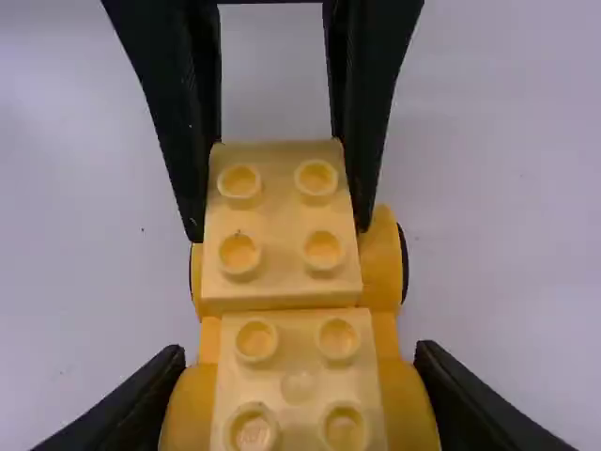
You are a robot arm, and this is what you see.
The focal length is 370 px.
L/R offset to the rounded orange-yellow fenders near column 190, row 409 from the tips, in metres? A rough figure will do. 0.02 m left
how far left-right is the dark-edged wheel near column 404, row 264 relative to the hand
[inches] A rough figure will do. 1 in right
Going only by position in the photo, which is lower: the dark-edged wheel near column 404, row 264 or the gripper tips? the gripper tips
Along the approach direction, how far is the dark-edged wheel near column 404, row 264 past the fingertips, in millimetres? ~19 mm
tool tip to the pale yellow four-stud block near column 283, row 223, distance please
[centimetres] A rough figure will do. ~4 cm
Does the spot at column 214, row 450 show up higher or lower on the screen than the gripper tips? lower
